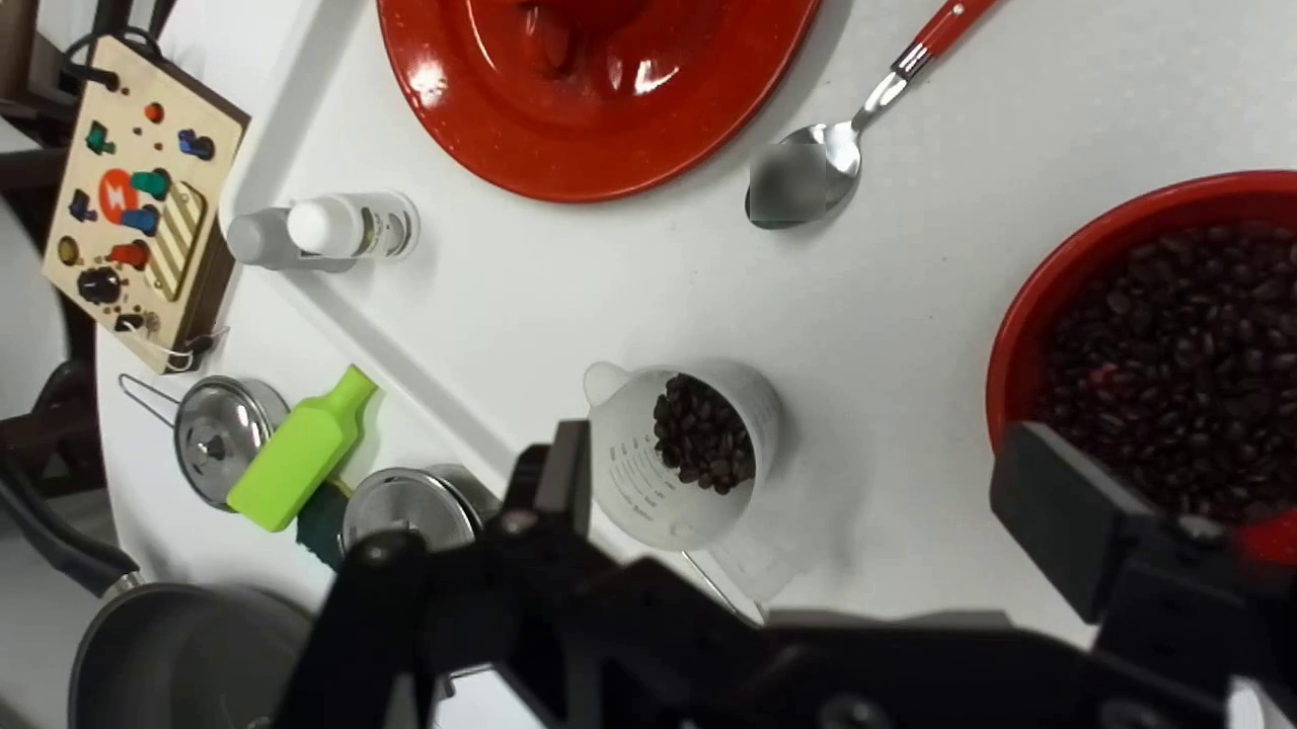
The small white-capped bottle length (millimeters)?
78 millimeters

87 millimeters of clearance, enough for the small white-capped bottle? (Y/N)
Y

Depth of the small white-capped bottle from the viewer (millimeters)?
439 millimeters

